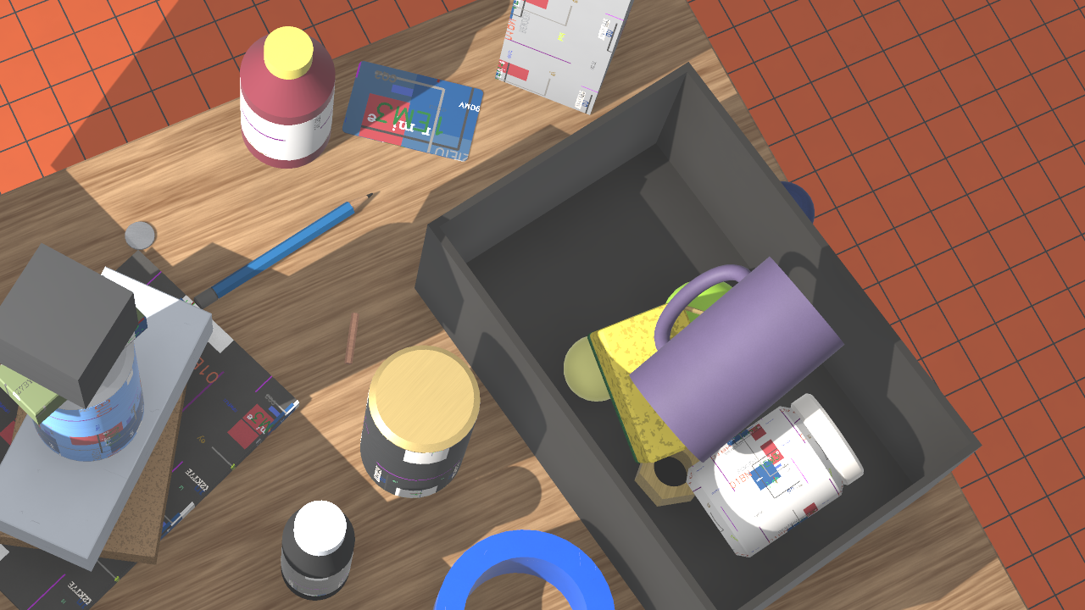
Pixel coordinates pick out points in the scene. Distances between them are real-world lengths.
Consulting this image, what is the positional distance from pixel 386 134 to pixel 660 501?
30.8 centimetres

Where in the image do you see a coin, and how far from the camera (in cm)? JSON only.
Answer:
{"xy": [139, 235], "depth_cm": 146.0}

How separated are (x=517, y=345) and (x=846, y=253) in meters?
1.17

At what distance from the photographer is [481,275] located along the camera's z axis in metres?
1.48

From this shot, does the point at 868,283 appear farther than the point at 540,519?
Yes

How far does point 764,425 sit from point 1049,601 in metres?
1.07

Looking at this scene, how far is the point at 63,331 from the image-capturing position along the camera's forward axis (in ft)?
3.80

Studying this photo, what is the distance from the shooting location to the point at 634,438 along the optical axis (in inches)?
55.14

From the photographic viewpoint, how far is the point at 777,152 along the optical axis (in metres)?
2.48

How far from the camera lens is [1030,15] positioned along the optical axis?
2.57 metres

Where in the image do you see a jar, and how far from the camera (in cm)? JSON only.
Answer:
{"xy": [775, 475], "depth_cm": 137.0}

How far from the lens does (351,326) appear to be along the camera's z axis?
145.5 cm

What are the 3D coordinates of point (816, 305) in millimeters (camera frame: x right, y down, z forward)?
(176, 0, 1442)

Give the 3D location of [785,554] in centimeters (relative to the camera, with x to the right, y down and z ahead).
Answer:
(15.6, 16.0, 144.3)

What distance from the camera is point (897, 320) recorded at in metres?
2.44

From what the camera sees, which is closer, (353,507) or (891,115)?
(353,507)

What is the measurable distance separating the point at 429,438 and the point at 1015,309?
50.48 inches

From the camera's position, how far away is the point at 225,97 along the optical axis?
7.950ft

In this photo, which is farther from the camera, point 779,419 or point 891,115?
point 891,115
